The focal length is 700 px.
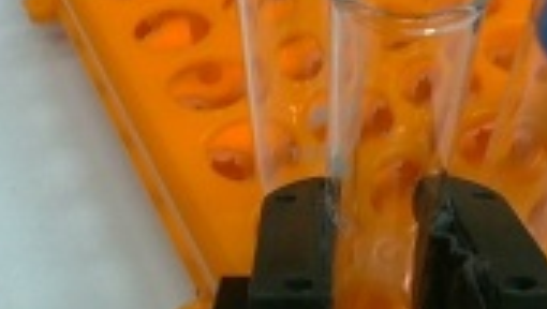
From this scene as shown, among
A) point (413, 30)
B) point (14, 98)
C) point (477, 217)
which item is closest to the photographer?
point (413, 30)

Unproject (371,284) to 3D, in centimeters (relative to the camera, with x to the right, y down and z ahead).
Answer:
(1.2, 1.6, 8.3)

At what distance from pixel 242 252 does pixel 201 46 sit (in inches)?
2.56

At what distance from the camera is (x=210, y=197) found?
131mm

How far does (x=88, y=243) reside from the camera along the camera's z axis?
186mm

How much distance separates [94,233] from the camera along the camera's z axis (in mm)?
188

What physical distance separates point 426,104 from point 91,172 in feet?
0.494

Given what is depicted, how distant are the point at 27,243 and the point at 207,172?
76mm

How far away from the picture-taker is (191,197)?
132 millimetres

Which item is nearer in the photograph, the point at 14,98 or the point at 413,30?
the point at 413,30

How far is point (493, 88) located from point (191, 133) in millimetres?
66

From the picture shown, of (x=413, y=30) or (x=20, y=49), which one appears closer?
(x=413, y=30)

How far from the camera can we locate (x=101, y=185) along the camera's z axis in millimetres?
200

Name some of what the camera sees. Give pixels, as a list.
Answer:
- uncapped glass tube (403, 133)

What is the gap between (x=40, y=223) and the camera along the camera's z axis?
19.1 centimetres

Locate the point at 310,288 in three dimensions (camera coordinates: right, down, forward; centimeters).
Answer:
(0.4, 1.5, 7.5)

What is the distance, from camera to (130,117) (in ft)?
0.498

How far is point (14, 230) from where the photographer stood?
0.190 meters
